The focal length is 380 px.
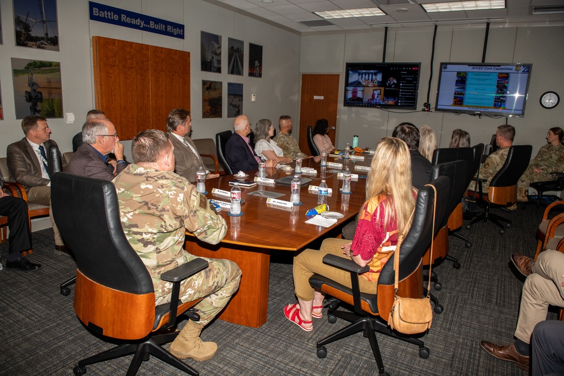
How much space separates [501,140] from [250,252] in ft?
13.5

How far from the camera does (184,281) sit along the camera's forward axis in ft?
6.74

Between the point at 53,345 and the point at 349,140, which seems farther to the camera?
the point at 349,140

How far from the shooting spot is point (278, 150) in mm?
5555

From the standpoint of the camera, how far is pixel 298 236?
92.0 inches

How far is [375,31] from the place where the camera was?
845 cm

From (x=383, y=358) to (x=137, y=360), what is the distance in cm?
149

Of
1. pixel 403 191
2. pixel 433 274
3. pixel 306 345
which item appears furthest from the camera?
pixel 433 274

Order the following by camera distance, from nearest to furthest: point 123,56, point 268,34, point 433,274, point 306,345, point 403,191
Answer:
point 403,191, point 306,345, point 433,274, point 123,56, point 268,34

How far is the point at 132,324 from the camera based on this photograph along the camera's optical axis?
1.84m

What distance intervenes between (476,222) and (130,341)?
493 cm

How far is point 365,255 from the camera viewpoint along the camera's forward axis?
2.07 m

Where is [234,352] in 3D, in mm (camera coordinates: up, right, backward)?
(-1050, -301, -2455)

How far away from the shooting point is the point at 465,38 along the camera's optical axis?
7629 mm

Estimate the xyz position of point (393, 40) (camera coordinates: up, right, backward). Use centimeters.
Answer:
(321, 242, -832)

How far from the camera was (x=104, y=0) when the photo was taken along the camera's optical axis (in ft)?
16.5

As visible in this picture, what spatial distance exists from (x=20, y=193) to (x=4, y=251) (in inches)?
25.9

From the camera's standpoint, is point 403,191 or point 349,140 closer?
point 403,191

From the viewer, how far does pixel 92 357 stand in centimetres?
216

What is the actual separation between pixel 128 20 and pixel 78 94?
1.30 meters

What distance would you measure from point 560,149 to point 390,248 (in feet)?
18.3

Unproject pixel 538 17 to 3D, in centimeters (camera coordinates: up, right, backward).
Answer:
(297, 447, -670)

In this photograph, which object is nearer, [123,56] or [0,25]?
[0,25]
